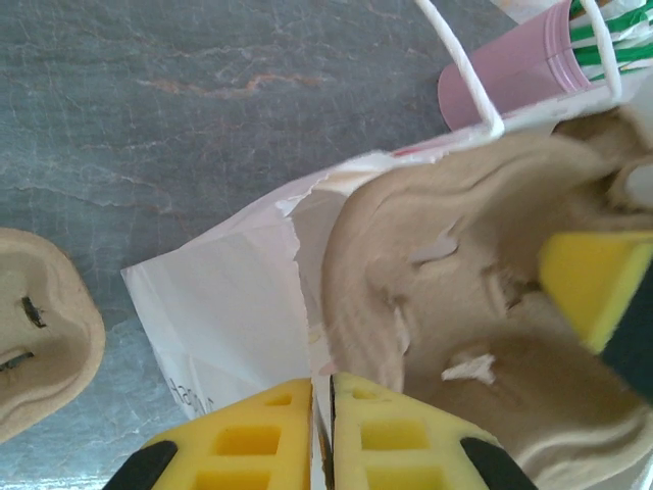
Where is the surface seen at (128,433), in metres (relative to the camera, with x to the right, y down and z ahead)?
(-0.141, 0.136, 0.289)

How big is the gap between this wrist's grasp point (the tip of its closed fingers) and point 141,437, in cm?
26.3

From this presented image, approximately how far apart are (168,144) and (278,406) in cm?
29.3

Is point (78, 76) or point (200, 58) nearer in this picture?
point (78, 76)

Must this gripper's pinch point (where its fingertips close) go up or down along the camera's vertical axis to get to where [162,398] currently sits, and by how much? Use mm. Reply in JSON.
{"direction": "down", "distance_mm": 81}

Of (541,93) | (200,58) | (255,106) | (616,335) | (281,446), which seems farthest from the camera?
(541,93)

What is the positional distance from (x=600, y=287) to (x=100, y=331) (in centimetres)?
24.5

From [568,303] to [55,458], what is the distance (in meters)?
0.317

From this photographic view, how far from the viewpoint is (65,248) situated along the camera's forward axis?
278 mm

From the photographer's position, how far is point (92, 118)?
11.53 inches

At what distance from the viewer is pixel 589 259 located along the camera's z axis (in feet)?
0.382

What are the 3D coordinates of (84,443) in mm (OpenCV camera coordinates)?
(-164, 136, 275)

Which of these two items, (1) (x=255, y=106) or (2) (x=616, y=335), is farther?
(1) (x=255, y=106)

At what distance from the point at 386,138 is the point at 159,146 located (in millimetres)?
241

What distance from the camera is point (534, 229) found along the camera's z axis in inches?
5.57

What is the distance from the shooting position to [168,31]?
12.90 inches

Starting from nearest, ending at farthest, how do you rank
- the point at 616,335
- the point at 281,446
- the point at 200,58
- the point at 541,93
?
the point at 281,446 → the point at 616,335 → the point at 200,58 → the point at 541,93

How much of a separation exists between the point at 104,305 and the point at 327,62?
1.010 feet

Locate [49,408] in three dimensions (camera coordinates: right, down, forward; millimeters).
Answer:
(-148, 89, 216)

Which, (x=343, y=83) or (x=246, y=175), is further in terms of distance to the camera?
(x=343, y=83)

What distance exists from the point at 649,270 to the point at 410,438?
8.0 centimetres

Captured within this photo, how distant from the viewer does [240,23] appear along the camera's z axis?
1.188 ft

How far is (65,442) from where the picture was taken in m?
0.269

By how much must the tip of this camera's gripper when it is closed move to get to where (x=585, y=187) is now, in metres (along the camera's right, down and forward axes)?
(0.086, -0.054, 0.038)

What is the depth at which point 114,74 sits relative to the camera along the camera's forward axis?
0.303 metres

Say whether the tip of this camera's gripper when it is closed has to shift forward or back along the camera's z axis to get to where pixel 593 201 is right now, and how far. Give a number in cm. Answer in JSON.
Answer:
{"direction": "forward", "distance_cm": 3.8}

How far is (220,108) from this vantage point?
0.346 metres
